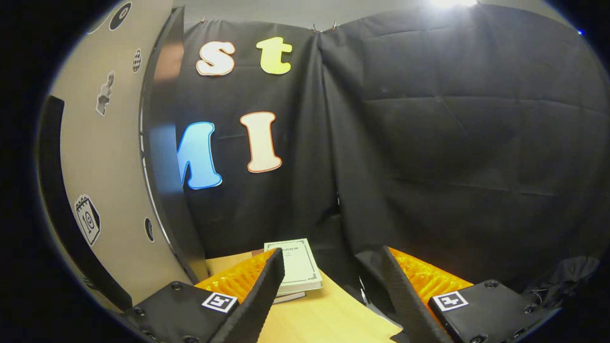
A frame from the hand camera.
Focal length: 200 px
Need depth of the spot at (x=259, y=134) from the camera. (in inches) 36.0 in.
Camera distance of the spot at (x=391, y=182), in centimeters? 74.9 cm.
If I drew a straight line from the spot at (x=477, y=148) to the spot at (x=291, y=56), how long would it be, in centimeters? 105.4 cm.
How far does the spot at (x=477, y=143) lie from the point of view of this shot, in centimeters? 46.1 cm.
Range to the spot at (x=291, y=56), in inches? 37.8 in.
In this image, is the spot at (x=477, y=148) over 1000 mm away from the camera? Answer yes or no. No.
